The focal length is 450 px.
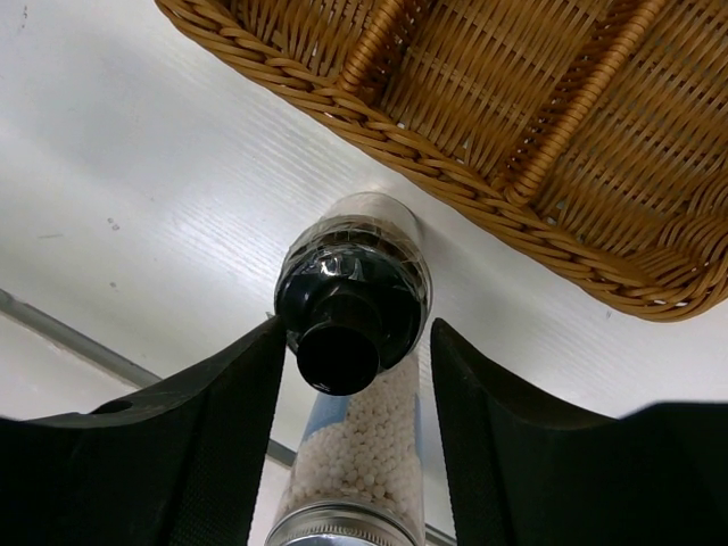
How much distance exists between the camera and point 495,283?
0.27 m

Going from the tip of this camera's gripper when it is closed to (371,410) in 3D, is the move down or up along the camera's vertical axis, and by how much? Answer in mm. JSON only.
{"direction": "down", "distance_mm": 45}

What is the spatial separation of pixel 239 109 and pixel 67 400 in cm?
23.6

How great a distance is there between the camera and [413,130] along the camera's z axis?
0.774ft

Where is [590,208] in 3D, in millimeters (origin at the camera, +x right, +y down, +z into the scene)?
(118, -33, 242)

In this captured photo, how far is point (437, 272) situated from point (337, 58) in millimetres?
130

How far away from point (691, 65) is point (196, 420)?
266mm

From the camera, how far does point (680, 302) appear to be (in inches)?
7.91

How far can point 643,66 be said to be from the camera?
0.716 ft

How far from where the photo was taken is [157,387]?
0.09 meters

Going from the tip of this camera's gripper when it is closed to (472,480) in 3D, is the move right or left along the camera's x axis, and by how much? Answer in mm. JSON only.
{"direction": "right", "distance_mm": 24}

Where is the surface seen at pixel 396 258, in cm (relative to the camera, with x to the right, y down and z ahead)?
(0.8, -0.4, 15.8)

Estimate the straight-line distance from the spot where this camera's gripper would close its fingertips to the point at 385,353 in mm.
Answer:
17

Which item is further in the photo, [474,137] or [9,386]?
[9,386]

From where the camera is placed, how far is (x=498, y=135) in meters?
0.23

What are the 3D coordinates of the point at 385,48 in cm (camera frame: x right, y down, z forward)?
(0.5, -9.7, 19.4)

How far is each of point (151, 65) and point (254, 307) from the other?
5.92 inches

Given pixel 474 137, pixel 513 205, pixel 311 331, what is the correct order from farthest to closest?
1. pixel 474 137
2. pixel 513 205
3. pixel 311 331

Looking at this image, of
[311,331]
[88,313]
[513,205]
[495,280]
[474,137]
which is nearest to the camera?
[311,331]

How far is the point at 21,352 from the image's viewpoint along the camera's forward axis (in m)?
0.30

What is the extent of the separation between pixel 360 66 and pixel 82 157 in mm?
188

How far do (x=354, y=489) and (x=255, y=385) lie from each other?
2.98 inches

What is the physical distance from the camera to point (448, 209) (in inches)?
10.05

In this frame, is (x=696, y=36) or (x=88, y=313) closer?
(x=696, y=36)

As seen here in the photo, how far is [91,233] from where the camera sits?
0.28 meters

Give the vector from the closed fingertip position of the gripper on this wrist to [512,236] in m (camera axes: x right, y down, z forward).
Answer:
(0.067, -0.034, 0.047)

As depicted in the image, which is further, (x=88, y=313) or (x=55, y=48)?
(x=88, y=313)
